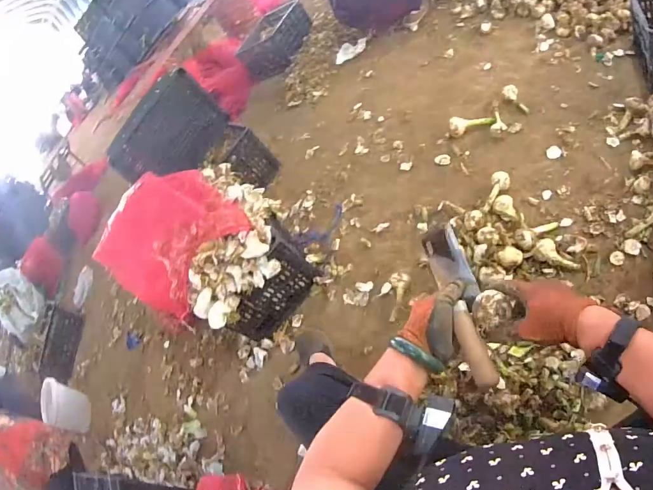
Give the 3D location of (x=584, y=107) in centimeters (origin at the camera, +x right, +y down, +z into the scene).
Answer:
(69.1, -36.9, 85.2)

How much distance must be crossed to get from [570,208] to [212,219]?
0.850m

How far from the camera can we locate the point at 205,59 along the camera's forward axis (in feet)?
7.191

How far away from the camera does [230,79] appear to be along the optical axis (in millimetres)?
1931

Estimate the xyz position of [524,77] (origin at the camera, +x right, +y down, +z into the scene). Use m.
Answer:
(0.593, -0.513, 1.011)

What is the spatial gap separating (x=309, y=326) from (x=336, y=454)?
28.11 inches

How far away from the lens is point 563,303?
0.361 metres

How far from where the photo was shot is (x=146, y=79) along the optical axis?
3359 mm

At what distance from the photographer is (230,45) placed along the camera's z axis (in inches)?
82.39

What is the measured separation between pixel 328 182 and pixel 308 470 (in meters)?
1.037

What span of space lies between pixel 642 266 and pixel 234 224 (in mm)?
913

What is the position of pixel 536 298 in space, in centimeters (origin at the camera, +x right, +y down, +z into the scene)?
(22.6, 6.5, 38.5)

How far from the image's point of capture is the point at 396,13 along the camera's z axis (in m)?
1.460

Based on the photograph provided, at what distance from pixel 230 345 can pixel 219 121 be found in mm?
831

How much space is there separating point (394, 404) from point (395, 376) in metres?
0.032

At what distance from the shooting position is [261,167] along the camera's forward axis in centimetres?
144.1

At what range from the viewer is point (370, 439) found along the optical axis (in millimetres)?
353

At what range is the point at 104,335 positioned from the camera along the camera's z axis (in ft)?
5.223

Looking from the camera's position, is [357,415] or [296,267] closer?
[357,415]
